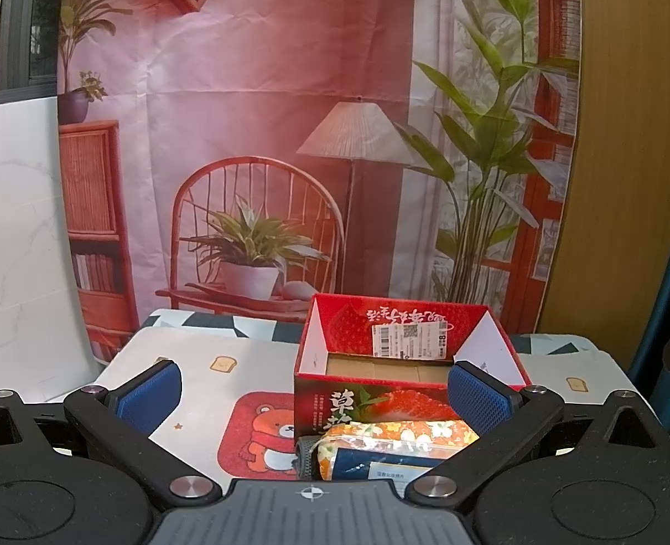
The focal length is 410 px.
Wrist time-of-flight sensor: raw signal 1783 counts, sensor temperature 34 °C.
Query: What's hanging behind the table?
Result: A printed backdrop showing a room with a chair, a lamp and plants hangs behind it.
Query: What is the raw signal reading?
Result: The raw signal reading is 1783 counts.
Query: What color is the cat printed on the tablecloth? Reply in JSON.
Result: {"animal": "bear", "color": "orange", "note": "The printed animal is a bear, not a cat."}
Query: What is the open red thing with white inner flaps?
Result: It is an open cardboard box with strawberries printed on it.
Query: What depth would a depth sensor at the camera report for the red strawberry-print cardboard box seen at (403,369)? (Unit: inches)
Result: 27.5 in
